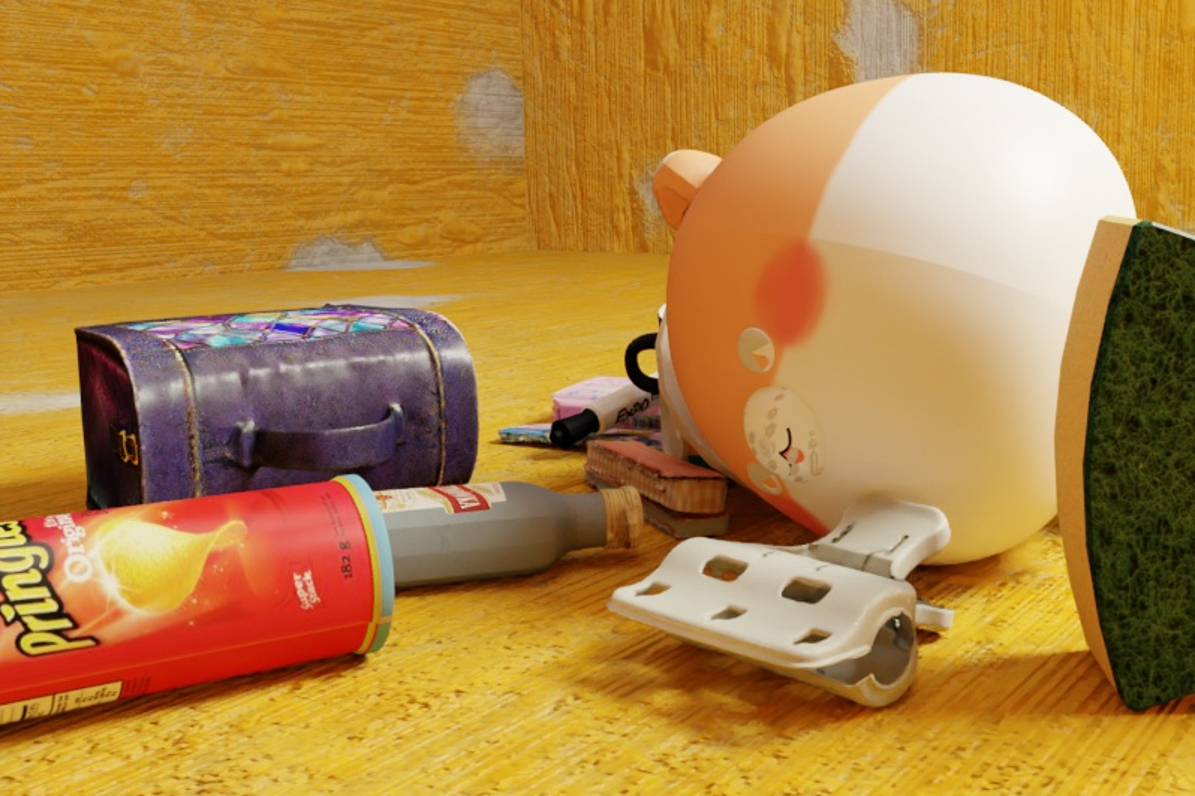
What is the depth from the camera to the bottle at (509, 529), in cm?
73.9
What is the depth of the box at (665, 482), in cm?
88.3
